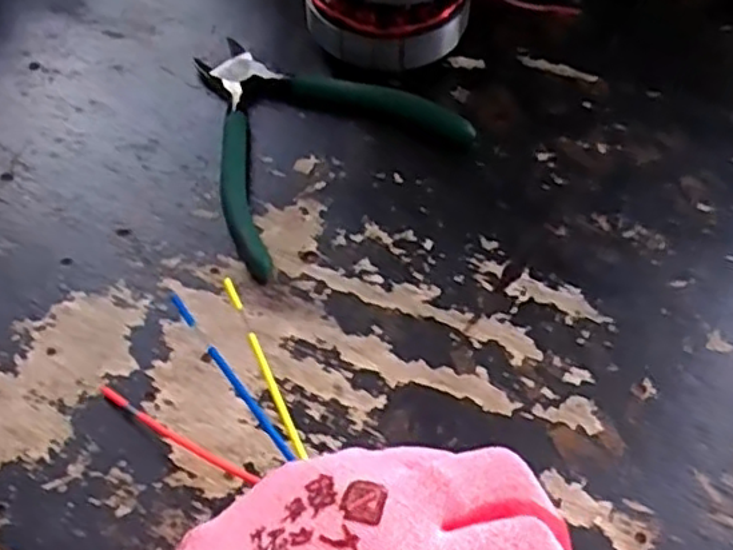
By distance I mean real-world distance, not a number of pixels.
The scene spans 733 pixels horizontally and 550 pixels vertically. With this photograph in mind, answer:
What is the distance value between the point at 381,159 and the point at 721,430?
0.660 feet

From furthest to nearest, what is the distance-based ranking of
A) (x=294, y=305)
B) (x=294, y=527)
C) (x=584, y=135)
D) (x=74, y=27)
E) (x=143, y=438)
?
(x=74, y=27) → (x=584, y=135) → (x=294, y=305) → (x=143, y=438) → (x=294, y=527)

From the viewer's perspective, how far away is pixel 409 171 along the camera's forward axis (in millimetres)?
399

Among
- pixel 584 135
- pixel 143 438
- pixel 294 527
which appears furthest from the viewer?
pixel 584 135

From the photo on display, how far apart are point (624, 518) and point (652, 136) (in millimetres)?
199

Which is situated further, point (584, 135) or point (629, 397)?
point (584, 135)

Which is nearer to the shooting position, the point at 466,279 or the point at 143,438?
the point at 143,438

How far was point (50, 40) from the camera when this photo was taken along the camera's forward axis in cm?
44.3

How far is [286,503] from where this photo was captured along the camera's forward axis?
21.9 centimetres

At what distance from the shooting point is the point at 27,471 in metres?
0.312

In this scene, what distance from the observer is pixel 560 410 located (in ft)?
1.054

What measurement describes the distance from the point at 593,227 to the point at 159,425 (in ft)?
0.703

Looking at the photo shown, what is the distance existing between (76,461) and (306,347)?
0.102 m

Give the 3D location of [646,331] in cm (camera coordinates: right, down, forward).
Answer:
(12.1, 2.4, 33.9)

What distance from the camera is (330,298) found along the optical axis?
354 millimetres

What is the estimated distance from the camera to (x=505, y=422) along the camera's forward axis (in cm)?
32.0

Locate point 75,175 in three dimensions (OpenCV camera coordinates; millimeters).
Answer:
(-145, -50, 395)

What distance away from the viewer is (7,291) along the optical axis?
0.354m

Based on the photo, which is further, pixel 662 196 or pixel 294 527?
pixel 662 196

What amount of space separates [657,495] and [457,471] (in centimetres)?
12.1

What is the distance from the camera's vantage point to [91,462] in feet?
1.026

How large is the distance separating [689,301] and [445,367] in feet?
0.373

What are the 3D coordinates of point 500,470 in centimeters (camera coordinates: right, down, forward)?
(3.8, 5.6, 22.6)
